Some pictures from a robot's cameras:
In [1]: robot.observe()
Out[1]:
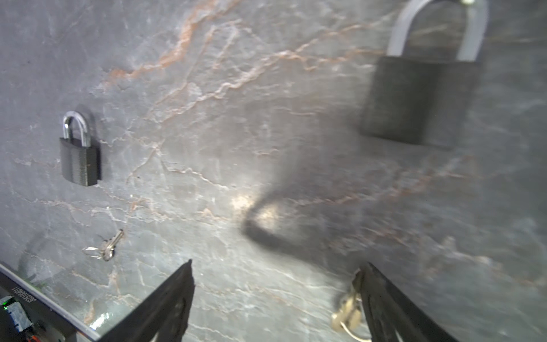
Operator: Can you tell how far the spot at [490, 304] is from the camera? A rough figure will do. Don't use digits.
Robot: Eight centimetres.
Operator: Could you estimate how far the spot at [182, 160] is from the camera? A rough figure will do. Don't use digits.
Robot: Twelve centimetres.
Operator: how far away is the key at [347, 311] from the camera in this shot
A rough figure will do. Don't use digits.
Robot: Ten centimetres.
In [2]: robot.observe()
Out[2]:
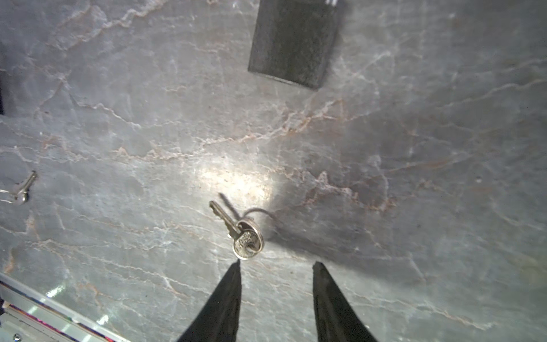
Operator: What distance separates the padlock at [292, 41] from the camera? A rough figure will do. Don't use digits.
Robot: Eight centimetres.
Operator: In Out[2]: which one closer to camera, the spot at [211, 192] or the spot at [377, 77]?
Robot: The spot at [377, 77].
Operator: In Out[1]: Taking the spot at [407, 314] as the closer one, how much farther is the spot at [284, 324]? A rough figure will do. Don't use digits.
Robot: Six centimetres.
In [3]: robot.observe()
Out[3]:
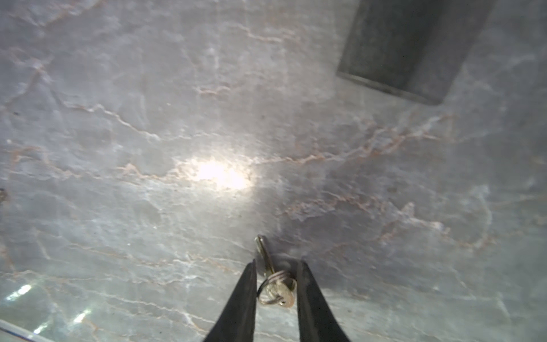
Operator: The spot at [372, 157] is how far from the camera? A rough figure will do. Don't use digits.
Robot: Seven centimetres.
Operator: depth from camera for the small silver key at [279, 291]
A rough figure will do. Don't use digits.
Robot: Ten centimetres.
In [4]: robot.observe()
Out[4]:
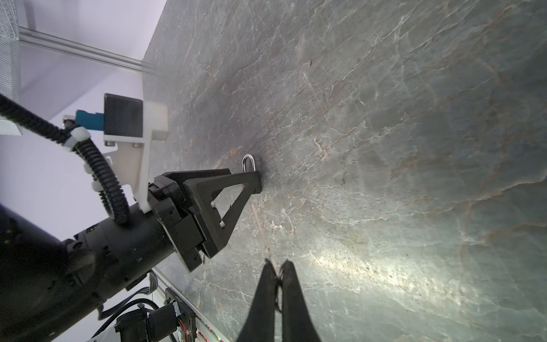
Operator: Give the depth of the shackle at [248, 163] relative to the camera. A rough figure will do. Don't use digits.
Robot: Twenty-seven centimetres.
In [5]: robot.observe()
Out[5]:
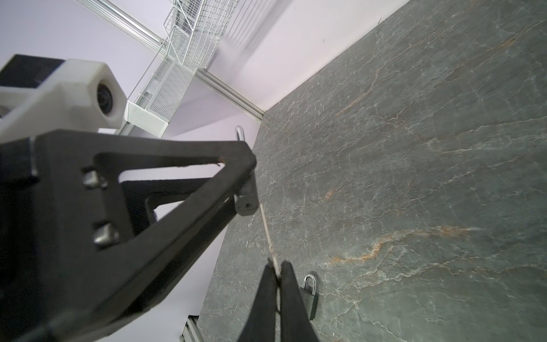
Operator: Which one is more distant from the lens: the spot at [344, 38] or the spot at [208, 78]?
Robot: The spot at [208, 78].
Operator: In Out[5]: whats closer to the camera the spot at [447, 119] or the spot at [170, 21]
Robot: The spot at [447, 119].
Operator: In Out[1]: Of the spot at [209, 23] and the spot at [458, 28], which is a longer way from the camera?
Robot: The spot at [209, 23].
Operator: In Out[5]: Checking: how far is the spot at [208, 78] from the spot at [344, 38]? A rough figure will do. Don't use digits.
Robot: Fifty centimetres.
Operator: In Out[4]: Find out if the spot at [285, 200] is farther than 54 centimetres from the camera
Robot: No.
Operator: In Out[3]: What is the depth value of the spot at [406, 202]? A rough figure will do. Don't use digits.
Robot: Eight centimetres.
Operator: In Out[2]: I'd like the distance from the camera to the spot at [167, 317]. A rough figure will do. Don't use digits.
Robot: Sixteen centimetres.
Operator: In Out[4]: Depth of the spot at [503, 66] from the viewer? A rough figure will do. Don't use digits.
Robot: Eleven centimetres.
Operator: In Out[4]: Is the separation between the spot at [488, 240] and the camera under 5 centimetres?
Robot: No.
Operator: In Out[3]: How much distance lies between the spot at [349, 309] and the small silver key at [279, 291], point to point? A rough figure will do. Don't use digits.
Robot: Four centimetres.
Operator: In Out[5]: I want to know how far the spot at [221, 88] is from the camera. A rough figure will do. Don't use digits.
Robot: Seventy-six centimetres.
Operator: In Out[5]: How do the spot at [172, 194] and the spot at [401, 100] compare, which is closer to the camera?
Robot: The spot at [172, 194].
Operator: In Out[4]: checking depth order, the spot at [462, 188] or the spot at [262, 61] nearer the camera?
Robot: The spot at [462, 188].
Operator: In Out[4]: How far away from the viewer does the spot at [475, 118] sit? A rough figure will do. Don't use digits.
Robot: Eleven centimetres.
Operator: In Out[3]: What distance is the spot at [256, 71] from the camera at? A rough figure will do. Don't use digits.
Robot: Seven centimetres.
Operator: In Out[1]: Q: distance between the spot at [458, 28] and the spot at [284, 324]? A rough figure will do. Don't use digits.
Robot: Sixteen centimetres.
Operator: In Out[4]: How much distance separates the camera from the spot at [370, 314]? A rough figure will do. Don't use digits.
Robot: Sixteen centimetres.
